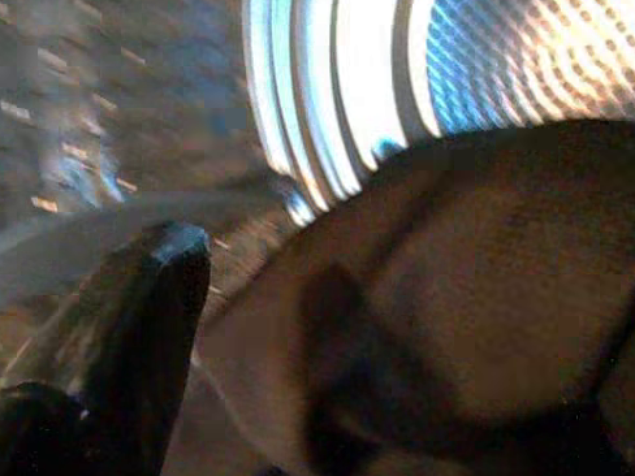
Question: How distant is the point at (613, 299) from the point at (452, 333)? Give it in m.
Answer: I get 0.027 meters.

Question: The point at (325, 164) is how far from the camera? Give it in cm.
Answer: Estimated at 47.3 centimeters.

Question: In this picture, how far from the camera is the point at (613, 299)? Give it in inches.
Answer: The camera is 2.9 inches from the point at (613, 299).

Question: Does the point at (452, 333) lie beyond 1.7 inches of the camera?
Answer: Yes

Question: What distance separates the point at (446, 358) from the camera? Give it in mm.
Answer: 95 millimeters or so.

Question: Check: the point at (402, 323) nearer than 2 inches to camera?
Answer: No

